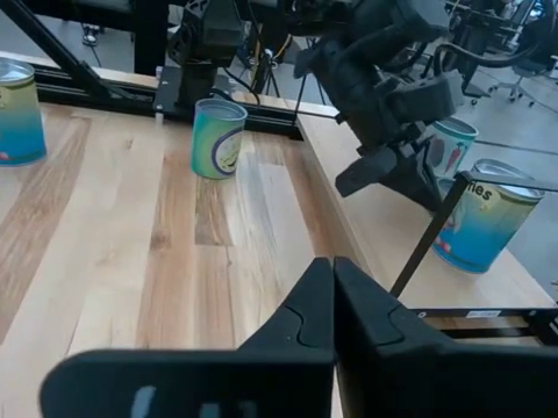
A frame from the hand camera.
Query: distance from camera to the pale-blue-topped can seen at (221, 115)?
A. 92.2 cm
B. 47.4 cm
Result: B. 47.4 cm
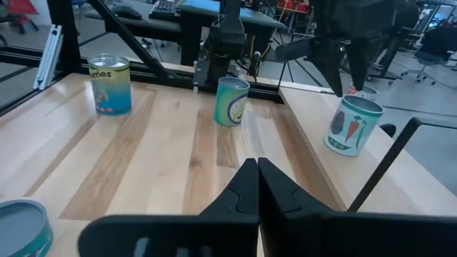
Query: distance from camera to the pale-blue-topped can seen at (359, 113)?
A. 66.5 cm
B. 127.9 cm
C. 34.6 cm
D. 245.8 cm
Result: C. 34.6 cm
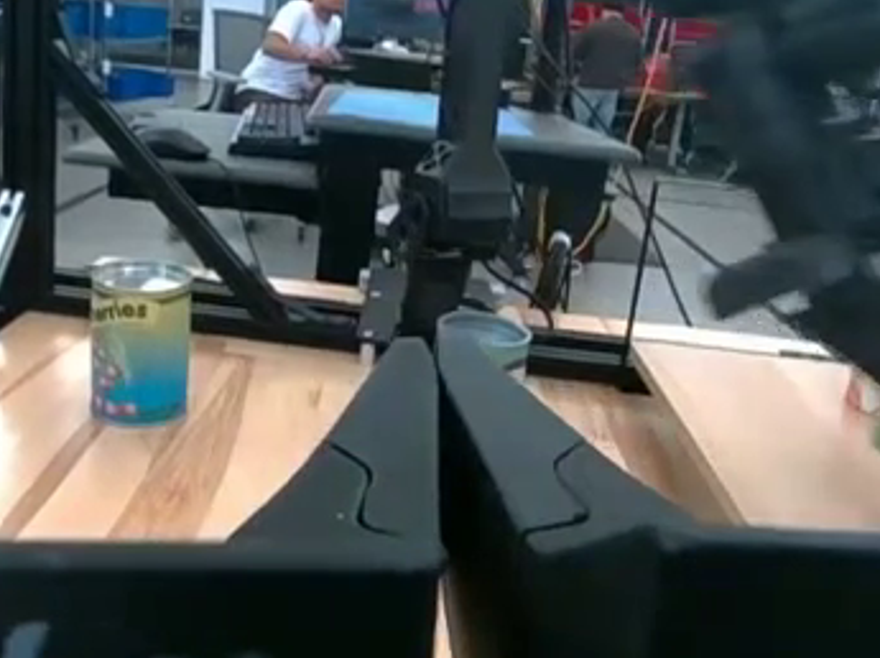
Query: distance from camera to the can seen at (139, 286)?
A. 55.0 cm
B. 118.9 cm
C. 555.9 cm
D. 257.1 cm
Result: A. 55.0 cm
